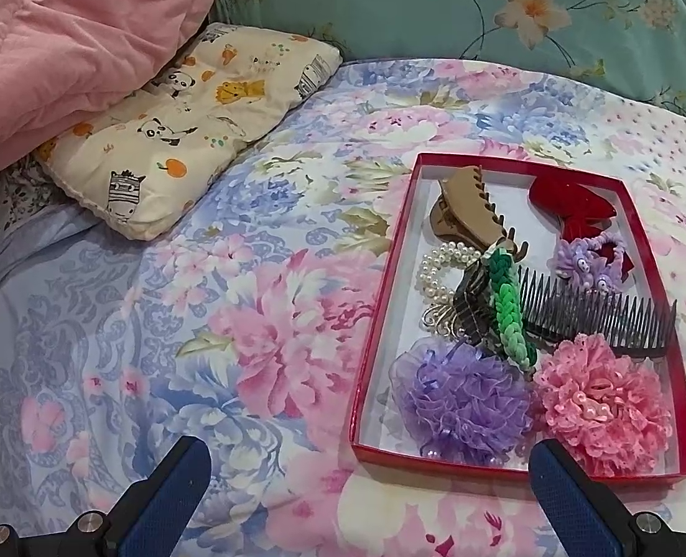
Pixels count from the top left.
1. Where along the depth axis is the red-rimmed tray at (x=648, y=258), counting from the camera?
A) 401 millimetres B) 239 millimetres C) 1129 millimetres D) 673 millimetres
B)
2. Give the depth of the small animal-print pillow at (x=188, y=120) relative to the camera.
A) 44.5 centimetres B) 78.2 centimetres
A)
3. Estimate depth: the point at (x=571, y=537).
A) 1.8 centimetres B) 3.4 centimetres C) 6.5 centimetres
C)
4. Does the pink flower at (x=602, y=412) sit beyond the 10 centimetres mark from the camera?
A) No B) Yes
B)
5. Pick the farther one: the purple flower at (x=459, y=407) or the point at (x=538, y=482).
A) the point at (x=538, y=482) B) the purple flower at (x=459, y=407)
B)
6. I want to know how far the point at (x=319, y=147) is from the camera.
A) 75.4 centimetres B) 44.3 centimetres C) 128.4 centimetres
B)
